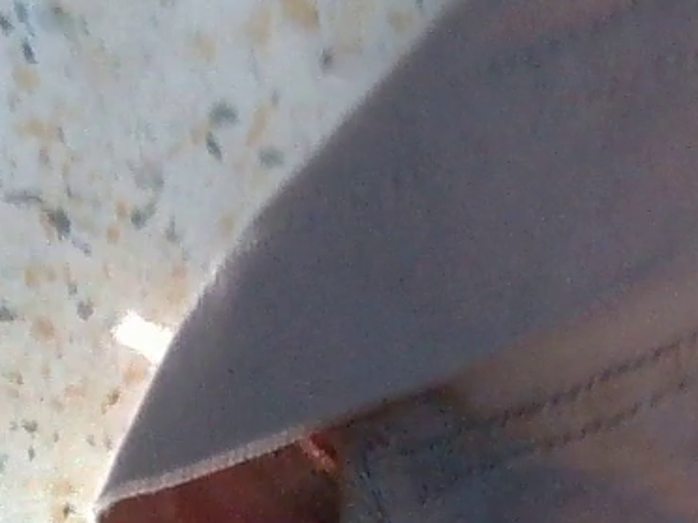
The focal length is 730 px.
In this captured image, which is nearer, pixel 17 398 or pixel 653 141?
pixel 653 141

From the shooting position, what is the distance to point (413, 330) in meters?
0.082

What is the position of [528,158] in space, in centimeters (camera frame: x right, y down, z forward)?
(1.9, -1.1, 7.8)

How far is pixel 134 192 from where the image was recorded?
0.089m

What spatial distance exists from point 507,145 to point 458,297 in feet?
0.056

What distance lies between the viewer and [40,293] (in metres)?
0.094

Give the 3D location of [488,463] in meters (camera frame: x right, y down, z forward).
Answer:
(0.017, 0.024, 0.086)

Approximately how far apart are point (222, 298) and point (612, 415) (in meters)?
0.048

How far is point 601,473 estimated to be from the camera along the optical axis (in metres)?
0.086

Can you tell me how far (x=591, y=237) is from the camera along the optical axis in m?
0.078

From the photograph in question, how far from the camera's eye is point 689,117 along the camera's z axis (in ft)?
0.248

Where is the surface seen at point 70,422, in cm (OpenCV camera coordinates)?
(-3.7, 2.2, 9.8)

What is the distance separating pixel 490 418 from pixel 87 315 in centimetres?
5.2

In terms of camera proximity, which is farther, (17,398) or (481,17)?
(17,398)

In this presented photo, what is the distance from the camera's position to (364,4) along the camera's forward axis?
81mm

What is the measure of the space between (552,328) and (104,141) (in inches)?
2.20

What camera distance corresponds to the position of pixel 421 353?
0.269 ft

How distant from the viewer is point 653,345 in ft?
0.268
